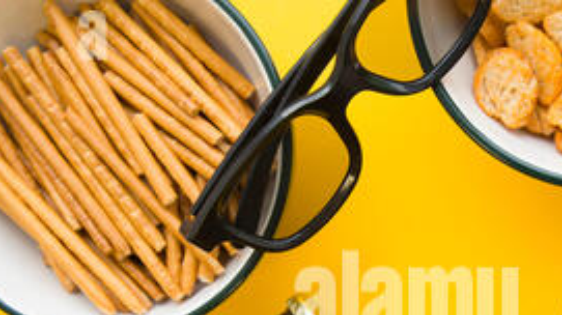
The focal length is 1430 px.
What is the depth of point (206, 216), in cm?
49.5
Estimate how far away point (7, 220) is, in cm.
53.4
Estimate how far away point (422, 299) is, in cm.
57.0
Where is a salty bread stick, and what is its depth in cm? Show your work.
Pixel: (67, 148)
Endpoints: (7, 48), (129, 253)
Size in pixels = √((129 - 7)² + (253 - 48)²) = 239 px
True size ≈ 8.8 cm
Distance = focal length · true size / size in pixels = 1430 · 8.8 / 239 = 52.7 cm
